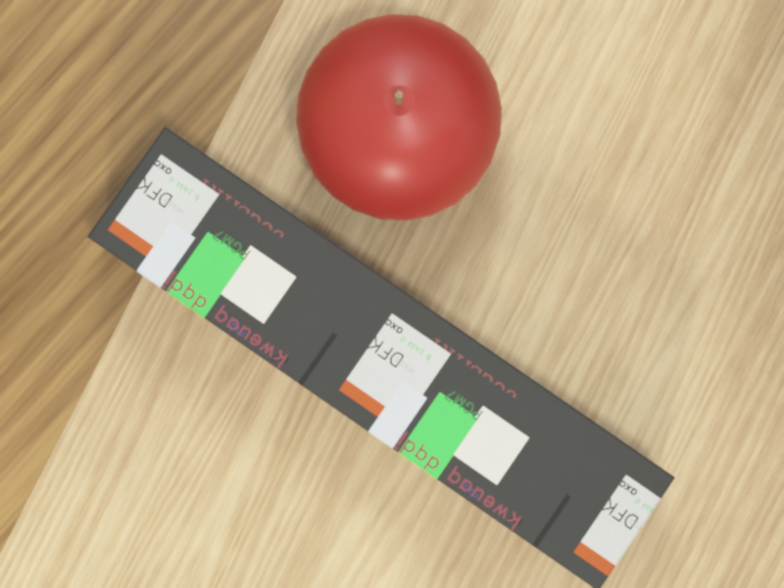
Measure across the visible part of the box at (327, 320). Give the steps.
Physical size ≈ 20.3 cm
Edge pixels: (126, 182), (636, 534)
Size in pixels = √((636 − 126)² + (534 − 182)²) = 620 px
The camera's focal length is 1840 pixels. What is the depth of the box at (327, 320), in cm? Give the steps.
Depth = focal length × physical size ÷ size in pixels = 1840 × 20.3 ÷ 620 = 60.2 cm
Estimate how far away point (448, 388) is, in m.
0.601
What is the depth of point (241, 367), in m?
0.640
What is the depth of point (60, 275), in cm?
64.3
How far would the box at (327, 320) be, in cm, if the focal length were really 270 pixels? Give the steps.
Depth = focal length × physical size ÷ size in pixels = 270 × 20.3 ÷ 620 = 8.8 cm
